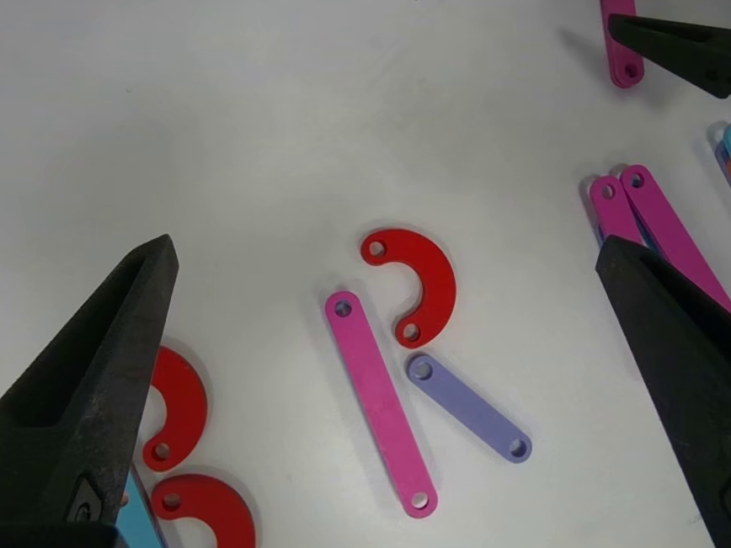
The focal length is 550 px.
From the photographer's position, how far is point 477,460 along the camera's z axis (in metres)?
0.314

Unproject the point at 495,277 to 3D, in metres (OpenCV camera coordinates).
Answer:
(0.076, 0.002, 0.322)

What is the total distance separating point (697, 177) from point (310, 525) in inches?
12.41

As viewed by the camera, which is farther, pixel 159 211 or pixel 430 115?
pixel 430 115

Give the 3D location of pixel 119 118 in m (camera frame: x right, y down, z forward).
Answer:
(-0.137, -0.086, 0.297)

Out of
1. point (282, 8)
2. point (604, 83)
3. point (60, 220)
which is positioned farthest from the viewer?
point (604, 83)

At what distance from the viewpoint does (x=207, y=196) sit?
300 millimetres

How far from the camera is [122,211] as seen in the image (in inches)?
11.55

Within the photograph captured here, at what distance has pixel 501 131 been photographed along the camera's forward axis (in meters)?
0.328

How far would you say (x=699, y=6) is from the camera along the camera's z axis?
353 mm

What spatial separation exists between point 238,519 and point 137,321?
0.749 feet

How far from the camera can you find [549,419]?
0.322 metres

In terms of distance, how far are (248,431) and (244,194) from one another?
0.131 metres

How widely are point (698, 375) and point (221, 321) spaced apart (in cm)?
24.8

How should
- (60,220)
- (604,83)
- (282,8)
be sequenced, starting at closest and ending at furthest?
(60,220) < (282,8) < (604,83)

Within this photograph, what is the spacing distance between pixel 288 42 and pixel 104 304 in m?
0.258

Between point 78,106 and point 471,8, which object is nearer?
point 78,106

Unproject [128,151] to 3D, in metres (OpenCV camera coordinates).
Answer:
(-0.131, -0.068, 0.296)

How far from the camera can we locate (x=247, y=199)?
30.4cm

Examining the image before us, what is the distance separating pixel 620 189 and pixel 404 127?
0.133m

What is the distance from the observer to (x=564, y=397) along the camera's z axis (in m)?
0.324

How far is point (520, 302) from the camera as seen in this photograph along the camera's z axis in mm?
323

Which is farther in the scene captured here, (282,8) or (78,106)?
(282,8)
